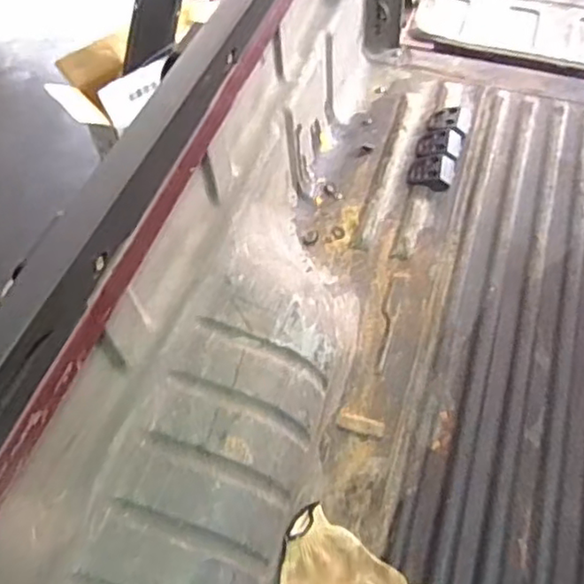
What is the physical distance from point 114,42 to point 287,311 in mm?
1867

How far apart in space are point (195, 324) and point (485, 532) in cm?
55.4

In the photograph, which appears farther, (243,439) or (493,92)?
(493,92)

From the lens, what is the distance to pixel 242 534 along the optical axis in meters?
0.820

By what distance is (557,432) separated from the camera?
1.035 m

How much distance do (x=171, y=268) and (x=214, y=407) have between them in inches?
8.12

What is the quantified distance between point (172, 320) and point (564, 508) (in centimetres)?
68.3

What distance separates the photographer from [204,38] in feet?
2.435

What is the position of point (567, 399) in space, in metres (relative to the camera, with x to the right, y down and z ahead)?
(0.485, 0.190, 1.066)

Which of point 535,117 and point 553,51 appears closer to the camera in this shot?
point 535,117

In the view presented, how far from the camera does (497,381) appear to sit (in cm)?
108.5

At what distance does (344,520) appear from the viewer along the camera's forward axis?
38.61 inches

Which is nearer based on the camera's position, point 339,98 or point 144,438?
point 144,438

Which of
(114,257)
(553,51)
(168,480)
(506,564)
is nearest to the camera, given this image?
(114,257)

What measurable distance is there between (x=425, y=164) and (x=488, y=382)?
520 mm

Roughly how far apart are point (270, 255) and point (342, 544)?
1.555 feet

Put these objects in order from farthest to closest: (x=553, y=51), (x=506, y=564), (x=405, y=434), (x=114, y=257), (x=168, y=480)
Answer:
1. (x=553, y=51)
2. (x=405, y=434)
3. (x=506, y=564)
4. (x=168, y=480)
5. (x=114, y=257)

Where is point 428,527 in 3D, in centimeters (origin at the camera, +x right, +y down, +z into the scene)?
(21.5, 36.9, 97.0)

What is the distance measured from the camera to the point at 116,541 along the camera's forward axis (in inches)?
30.73

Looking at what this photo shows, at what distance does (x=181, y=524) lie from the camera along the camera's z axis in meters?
0.801

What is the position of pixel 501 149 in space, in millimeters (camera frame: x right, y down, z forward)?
(484, -331, 1401)

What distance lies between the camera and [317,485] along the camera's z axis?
1003mm

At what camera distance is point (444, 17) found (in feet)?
5.601
